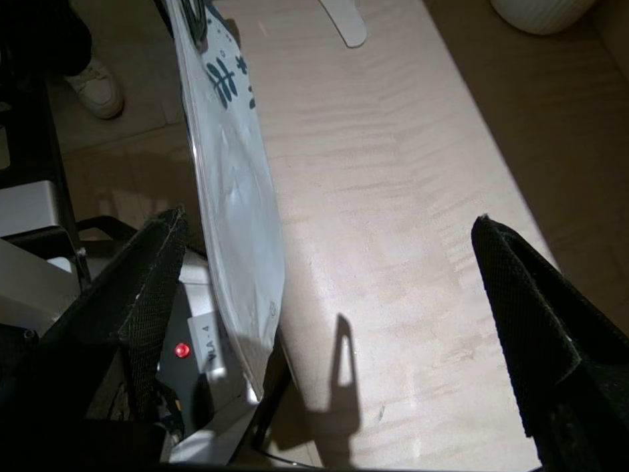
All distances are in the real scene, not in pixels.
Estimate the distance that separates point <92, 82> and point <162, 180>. About 32.8 centimetres apart.
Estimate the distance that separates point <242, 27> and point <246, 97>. About 14.3 centimetres apart.
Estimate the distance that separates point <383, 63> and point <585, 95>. About 18.4 centimetres apart.
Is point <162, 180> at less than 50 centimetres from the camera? Nope.
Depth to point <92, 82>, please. 112.1 centimetres.
